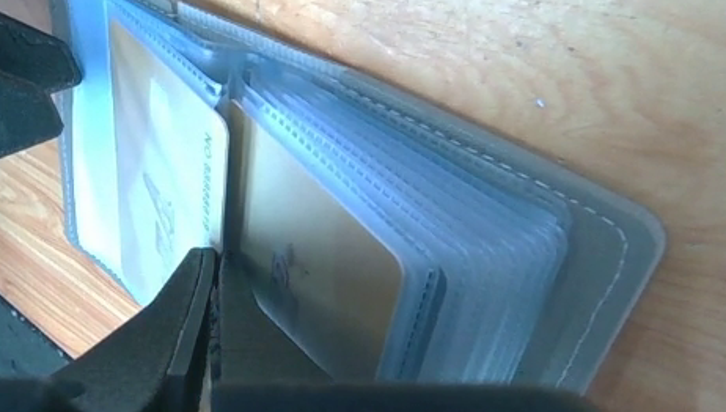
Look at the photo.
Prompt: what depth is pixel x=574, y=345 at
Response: 116 millimeters

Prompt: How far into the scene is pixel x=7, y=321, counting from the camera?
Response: 338 millimeters

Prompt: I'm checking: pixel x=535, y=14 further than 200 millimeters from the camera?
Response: Nope

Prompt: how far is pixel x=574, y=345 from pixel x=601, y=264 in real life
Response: 15 millimeters

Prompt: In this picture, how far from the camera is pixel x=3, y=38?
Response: 167 millimeters

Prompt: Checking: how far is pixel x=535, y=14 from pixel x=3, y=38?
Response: 138 millimeters

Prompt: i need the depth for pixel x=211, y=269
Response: 126 millimeters

